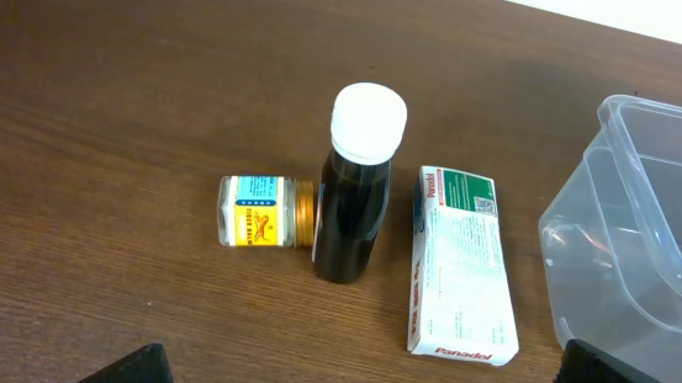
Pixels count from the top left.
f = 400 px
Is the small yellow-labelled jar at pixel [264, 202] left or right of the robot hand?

left

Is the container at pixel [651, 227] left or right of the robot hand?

right

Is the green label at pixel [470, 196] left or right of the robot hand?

right

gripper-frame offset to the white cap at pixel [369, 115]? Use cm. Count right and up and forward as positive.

(0.1, 4.0, 9.2)

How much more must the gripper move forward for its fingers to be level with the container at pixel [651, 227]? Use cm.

8.3

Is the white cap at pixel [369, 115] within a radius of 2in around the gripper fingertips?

no

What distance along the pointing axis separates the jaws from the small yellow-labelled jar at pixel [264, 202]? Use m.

0.124

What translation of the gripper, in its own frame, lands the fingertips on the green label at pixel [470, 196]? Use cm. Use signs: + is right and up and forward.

(6.6, -2.6, 16.7)

